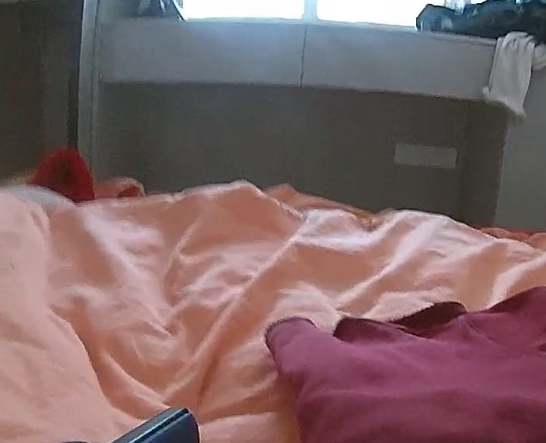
- Find the depth of point [191, 87]. In metres, please. Tell me briefly.
- 2.23m, roughly.
- Based on this photo, what's the distance between point [191, 87] and point [470, 336]? In metres, please. Tell me briefly.
- It's about 1.98m.
- What is the depth value of point [470, 336]? In metres, please. Tell me briefly.
- Around 0.40m.
- How much deeper does point [408, 19] sit in the image than point [423, 346]? In metres, please. Tell me briefly.
- Around 1.98m, I think.
- Of point [335, 396] and point [435, 167], which has the smaller depth? Tell me briefly.
- point [335, 396]
- What's the depth to point [544, 94]? In metres, please. Tell me briefly.
- Roughly 1.64m.
